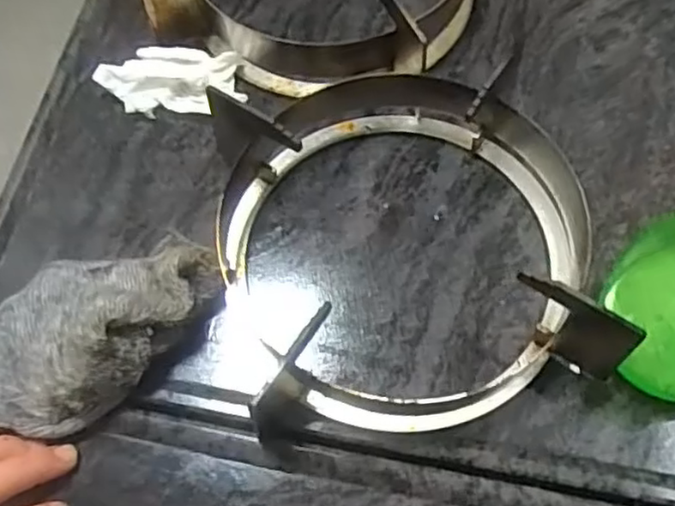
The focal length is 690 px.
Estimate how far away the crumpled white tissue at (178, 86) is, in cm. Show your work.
Edge pixels: (92, 79), (237, 68)
Real size ≈ 9.5 cm
Apparent size = √((237 - 92)² + (79 - 68)²) = 145 px
Depth = focal length × real size / apparent size = 690 × 9.5 / 145 = 45.2 cm
